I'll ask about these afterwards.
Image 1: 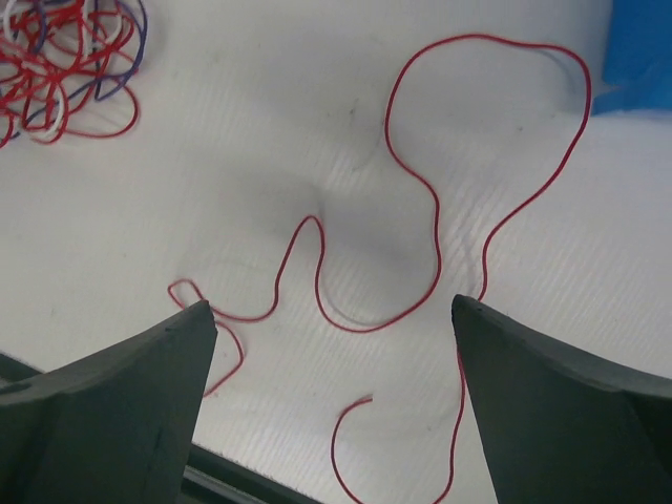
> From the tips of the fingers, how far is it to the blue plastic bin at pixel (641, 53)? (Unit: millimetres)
Distance is 161 mm.
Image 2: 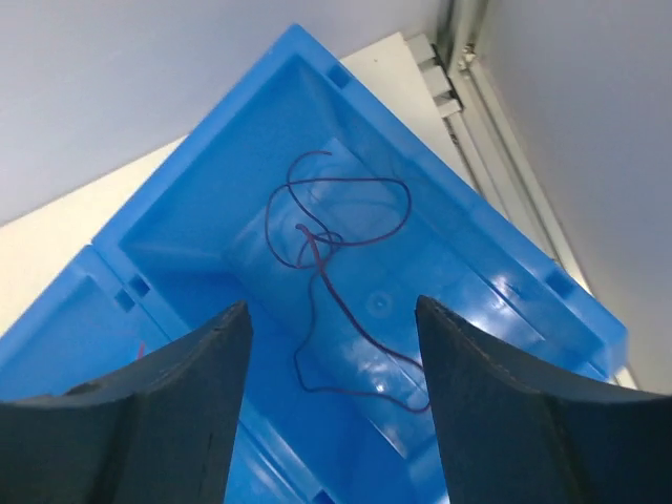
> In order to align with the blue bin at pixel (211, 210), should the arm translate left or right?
My answer: left.
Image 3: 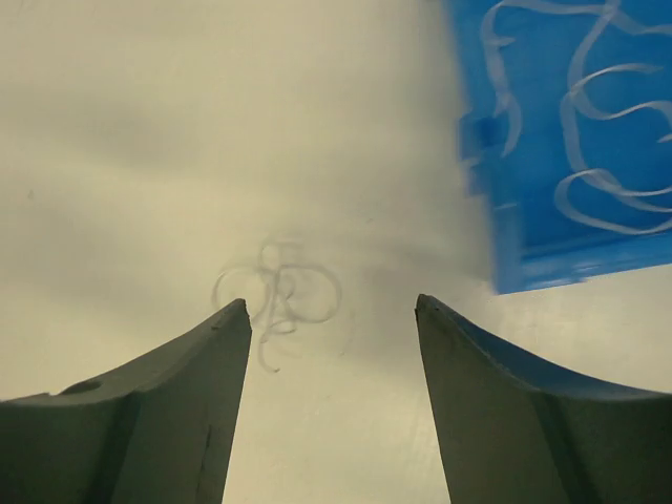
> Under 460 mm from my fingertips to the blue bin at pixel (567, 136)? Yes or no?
yes
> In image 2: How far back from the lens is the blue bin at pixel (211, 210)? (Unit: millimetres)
Approximately 251 mm.
